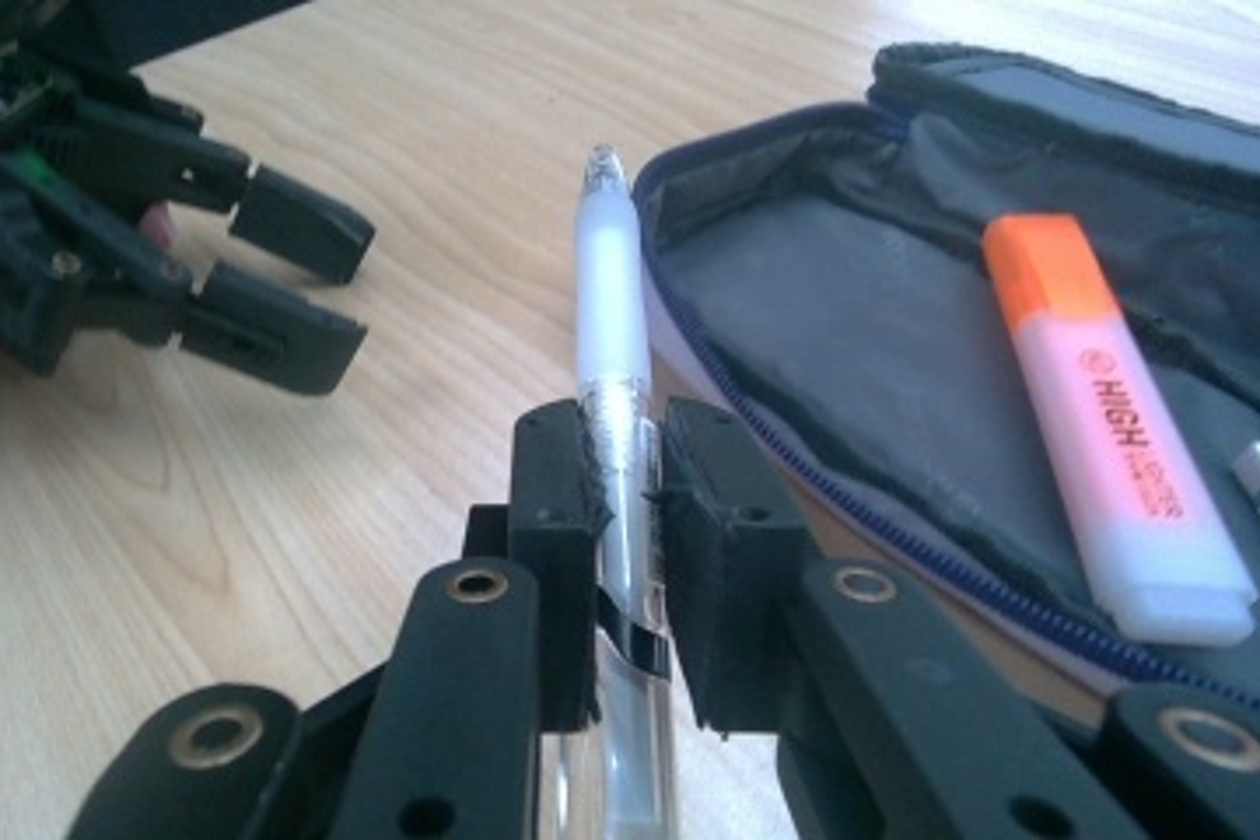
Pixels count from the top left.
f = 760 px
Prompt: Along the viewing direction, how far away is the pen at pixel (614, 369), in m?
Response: The estimated depth of the pen at pixel (614, 369) from the camera is 0.097 m.

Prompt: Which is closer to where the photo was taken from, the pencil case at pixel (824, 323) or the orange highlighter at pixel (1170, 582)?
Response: Depth-wise, of the pencil case at pixel (824, 323) and the orange highlighter at pixel (1170, 582), the nearer is the orange highlighter.

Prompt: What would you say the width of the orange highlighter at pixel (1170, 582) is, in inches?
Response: A grasp on the orange highlighter at pixel (1170, 582) requires a jaw opening of about 1.0 in.

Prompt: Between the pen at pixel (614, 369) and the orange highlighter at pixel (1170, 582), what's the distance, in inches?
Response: The estimated distance from the orange highlighter at pixel (1170, 582) to the pen at pixel (614, 369) is 4.9 in.

